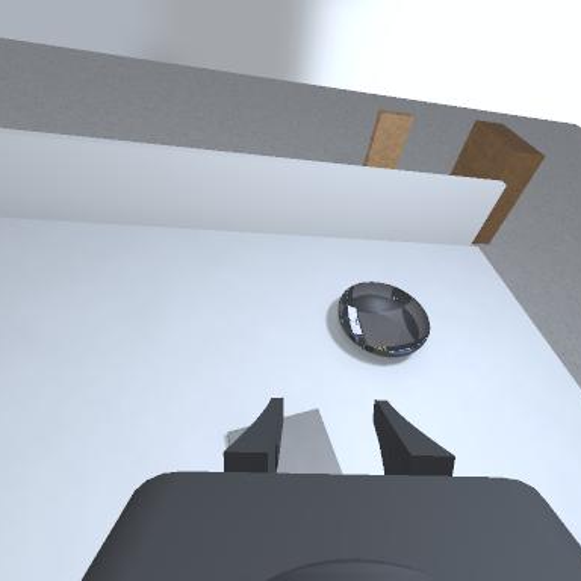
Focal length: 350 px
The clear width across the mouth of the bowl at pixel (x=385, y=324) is 14.6 cm.
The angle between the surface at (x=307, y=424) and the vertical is 90°.
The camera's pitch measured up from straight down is 45°.
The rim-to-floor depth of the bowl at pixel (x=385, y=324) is 3.9 cm.
